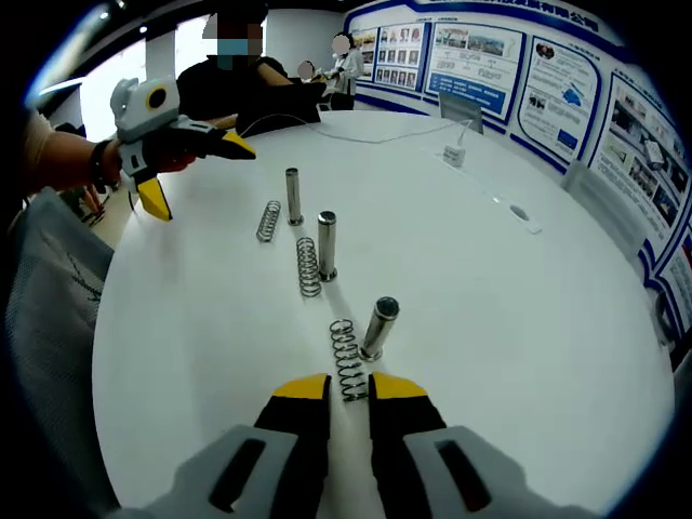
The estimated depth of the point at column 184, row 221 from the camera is 0.22 meters.
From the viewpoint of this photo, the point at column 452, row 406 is 0.12 meters away.
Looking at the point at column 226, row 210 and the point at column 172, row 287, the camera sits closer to the point at column 172, row 287.
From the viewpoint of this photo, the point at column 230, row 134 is 0.20 meters away.
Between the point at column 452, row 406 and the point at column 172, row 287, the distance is 0.24 meters.
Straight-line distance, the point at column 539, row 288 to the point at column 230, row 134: 0.39 meters.
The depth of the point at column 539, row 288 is 0.19 meters.
